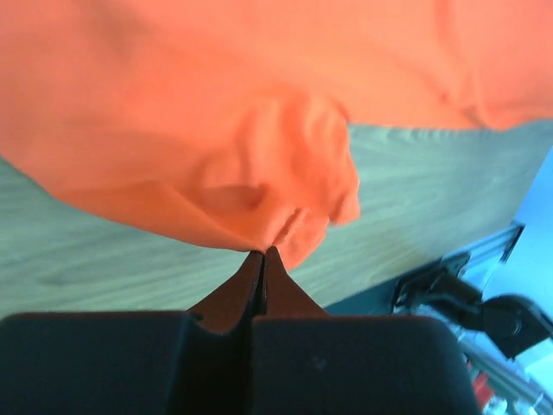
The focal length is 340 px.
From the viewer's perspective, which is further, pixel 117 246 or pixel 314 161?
pixel 314 161

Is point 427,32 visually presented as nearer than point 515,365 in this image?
Yes

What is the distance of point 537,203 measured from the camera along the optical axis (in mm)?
671

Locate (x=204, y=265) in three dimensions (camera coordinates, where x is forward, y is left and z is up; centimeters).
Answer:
(23.6, 5.2, -3.7)

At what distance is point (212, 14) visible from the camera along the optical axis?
16.4 centimetres

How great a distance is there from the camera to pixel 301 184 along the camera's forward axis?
0.251 metres

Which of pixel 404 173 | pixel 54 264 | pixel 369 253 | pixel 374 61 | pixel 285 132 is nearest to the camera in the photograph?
pixel 54 264

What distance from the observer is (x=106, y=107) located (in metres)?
0.155

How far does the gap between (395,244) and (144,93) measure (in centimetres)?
32.4

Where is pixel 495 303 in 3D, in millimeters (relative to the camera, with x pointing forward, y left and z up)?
(428, -277, -116)

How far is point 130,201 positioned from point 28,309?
7.7 centimetres

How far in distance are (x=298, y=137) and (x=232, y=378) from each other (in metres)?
0.192

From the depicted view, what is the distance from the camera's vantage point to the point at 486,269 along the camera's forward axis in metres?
0.703

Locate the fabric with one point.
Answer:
[260, 173]

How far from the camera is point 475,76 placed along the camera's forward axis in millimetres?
324

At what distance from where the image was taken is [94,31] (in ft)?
0.454

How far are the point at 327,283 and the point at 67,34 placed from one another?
286 mm

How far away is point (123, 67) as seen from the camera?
0.153 meters
